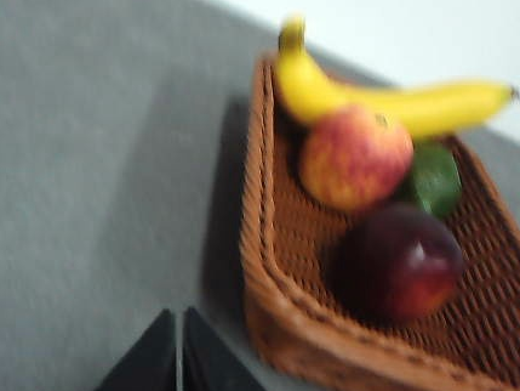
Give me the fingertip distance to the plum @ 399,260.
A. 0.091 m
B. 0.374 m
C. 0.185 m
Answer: C.
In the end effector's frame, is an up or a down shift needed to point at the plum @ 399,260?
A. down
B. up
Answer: A.
